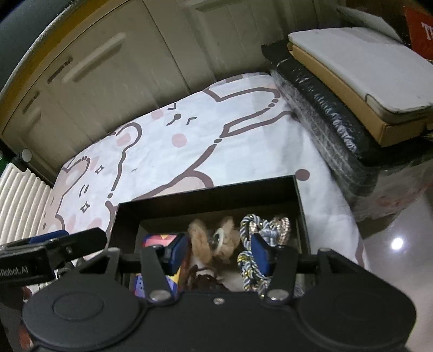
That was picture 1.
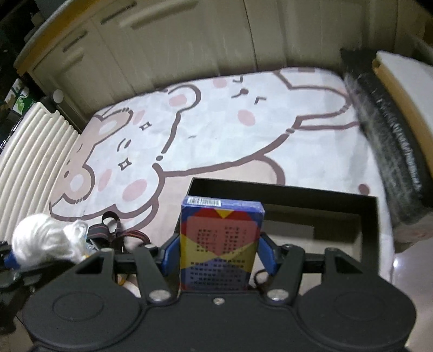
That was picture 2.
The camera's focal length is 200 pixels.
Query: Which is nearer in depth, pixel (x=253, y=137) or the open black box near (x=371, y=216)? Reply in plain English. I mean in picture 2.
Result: The open black box near (x=371, y=216) is in front.
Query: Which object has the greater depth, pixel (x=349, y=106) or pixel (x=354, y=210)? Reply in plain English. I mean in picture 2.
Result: The farther one is pixel (x=349, y=106).
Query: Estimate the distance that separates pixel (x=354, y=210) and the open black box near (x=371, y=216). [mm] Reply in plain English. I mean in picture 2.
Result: My estimate is 26 millimetres.
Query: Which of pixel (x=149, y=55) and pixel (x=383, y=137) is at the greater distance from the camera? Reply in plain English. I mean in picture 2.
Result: I think pixel (x=149, y=55).
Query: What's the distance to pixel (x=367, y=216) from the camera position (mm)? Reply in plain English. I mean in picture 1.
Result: Depth: 256 millimetres.
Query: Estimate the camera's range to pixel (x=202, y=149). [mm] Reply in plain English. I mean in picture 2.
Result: Somewhere near 326 millimetres.
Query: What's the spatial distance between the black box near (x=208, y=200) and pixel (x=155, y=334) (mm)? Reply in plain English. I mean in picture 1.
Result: Best guess: 170 millimetres.
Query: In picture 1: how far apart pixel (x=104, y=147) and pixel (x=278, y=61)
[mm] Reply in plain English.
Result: That's roughly 456 millimetres.
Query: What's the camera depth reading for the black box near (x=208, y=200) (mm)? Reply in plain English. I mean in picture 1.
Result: Maybe 207 millimetres.
